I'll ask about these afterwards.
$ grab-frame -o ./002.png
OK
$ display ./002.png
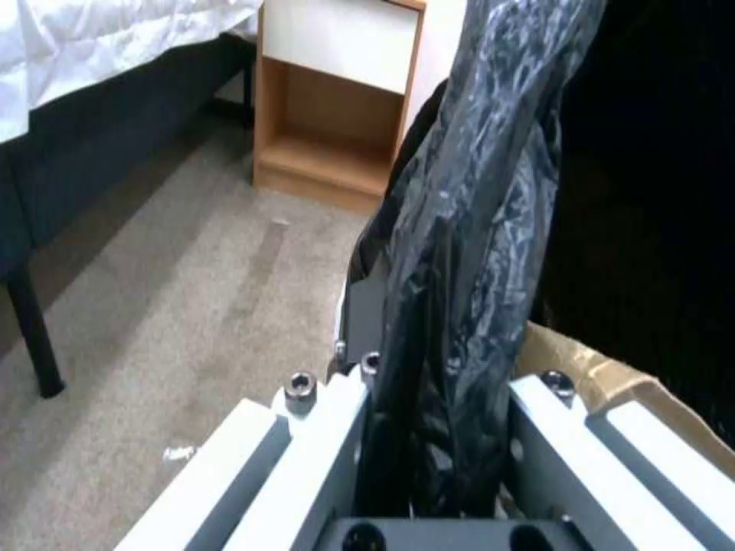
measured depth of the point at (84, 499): 18 inches
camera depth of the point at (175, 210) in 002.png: 36 inches
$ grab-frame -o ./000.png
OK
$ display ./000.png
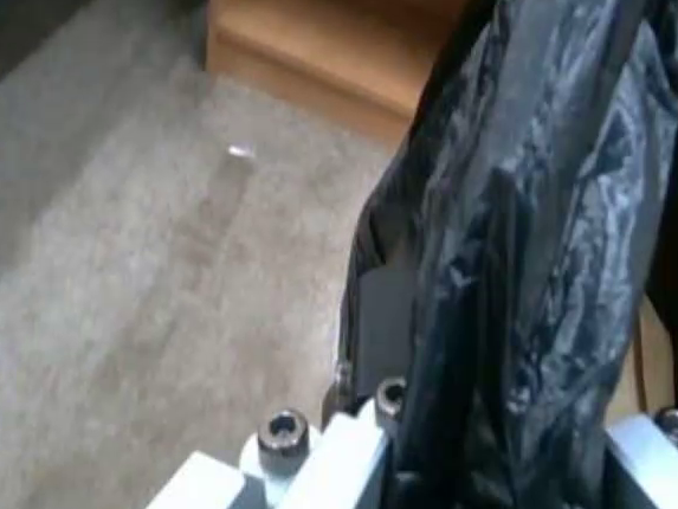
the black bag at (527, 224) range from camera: 3 inches
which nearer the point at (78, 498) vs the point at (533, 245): the point at (533, 245)
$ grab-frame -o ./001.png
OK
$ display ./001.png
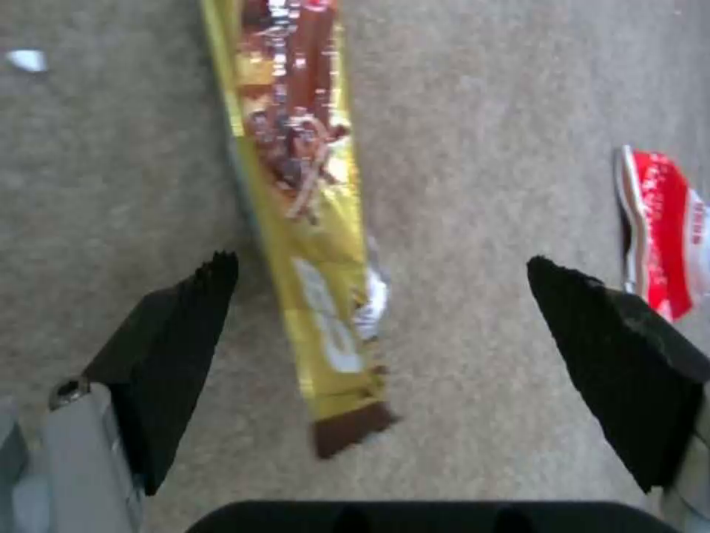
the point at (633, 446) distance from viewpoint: 3 inches
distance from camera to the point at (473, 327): 8 inches
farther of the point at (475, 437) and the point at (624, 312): the point at (475, 437)
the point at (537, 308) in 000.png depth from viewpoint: 3 inches
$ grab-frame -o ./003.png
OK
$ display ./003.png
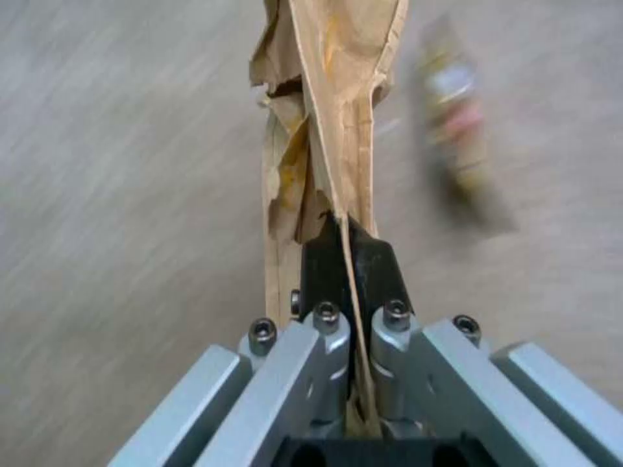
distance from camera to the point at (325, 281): 4 inches
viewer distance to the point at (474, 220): 13 inches
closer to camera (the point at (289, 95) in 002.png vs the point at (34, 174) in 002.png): the point at (34, 174) in 002.png
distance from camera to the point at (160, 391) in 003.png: 8 inches
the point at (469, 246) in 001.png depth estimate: 8 inches
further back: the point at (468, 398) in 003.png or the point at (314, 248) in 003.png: the point at (314, 248) in 003.png
